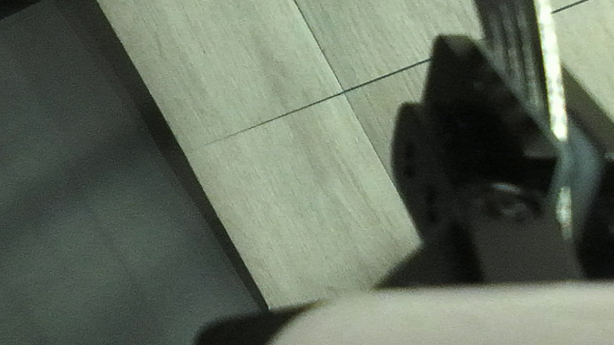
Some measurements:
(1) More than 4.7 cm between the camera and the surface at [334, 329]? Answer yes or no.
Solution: Yes
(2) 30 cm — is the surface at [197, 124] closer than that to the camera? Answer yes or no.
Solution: No
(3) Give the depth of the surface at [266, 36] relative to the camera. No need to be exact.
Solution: I'd estimate 57 cm.
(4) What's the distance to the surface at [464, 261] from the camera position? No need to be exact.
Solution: I'd estimate 12 cm.
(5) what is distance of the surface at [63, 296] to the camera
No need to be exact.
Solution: Estimated at 61 cm.
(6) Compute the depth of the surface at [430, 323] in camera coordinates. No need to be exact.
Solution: That's 8 cm.
